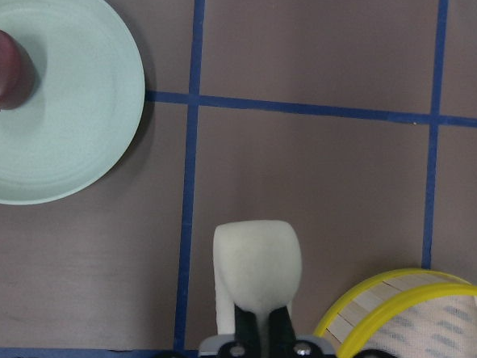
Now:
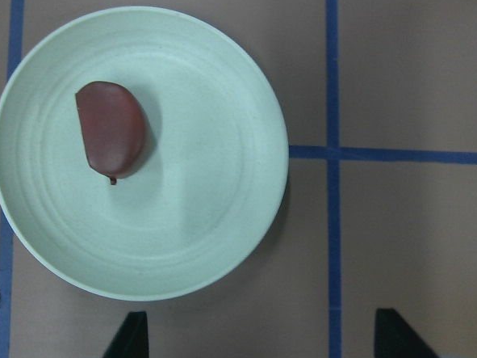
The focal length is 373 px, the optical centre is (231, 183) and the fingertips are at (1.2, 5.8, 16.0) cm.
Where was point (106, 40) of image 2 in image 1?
out of view
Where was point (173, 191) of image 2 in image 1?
[53, 123]
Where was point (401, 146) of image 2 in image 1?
[252, 97]
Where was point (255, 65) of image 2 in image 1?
[122, 22]
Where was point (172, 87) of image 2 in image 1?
[58, 39]
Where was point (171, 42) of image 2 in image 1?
[57, 1]
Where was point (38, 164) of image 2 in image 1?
out of view
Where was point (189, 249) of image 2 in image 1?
[63, 169]
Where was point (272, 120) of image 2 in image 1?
[136, 68]
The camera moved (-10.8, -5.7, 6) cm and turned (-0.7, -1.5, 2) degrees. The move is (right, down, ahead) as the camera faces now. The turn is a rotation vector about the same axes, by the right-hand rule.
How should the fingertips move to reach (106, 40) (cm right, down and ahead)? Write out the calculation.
Match in image 1: out of view, so can't triangulate
Estimated depth ≈ 26.4 cm
Right of the camera = (x − centre x) × depth / focal length = (106 − 231) × 26.4 / 373 = -8.8 cm
Down from the camera = (y − centre y) × depth / focal length = (40 − 183) × 26.4 / 373 = -10.1 cm
From the fingertips = (right, down, depth) − fingertips = (-8.8, -10.1, 26.4) − (1.2, 5.8, 16.0) = (-10.0, -15.9, 10.4) cm
Would the fingertips close on that exact spot? no
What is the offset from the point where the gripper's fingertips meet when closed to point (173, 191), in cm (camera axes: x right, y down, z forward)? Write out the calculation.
Match in image 1: (53, 123)
Lens distortion: small
Corrected for the turn = (53, 123) rotated by (0.7, 1.5, -2) degrees = (62, 125)
Disparity in x = 62 − 173 = -111 px
Pixels from centre = 62 − 231 = -169 px
Depth = (focal length × move right − pixels from centre × move ahead) / disparity = (373 × (-10.8) − (-169) × 6) / (-111) = (-4028.4 − (-1014)) / (-111) = -3014.4 / (-111) = 27.2 cm
Right of the camera = (x − centre x) × depth / focal length = (173 − 231) × 27.2 / 373 = -4.2 cm
Down from the camera = (y − centre y) × depth / focal length = (191 − 183) × 27.2 / 373 = 0.6 cm
From the fingertips = (right, down, depth) − fingertips = (-4.2, 0.6, 27.2) − (1.2, 5.8, 16.0) = (-5.4, -5.2, 11.2) cm
Would the fingertips close on that exact spot? no
